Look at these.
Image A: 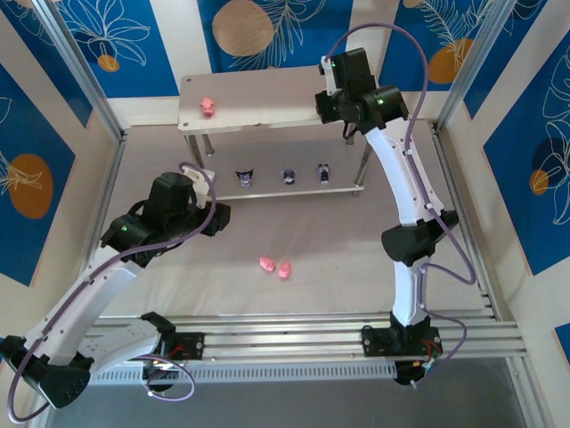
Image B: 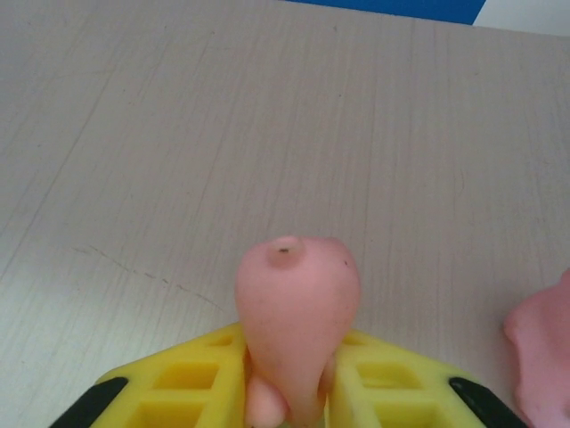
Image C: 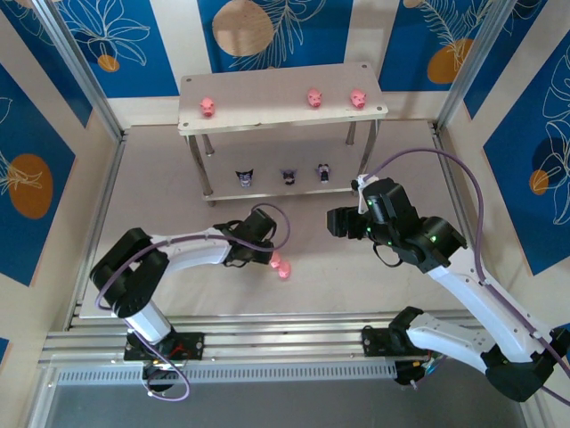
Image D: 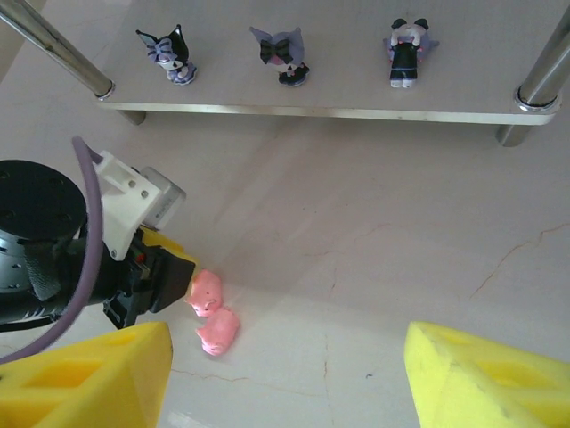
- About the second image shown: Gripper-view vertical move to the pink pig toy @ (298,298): Up
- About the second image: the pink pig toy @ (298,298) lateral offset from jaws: 2 mm right
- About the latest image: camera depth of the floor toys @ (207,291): 363 mm
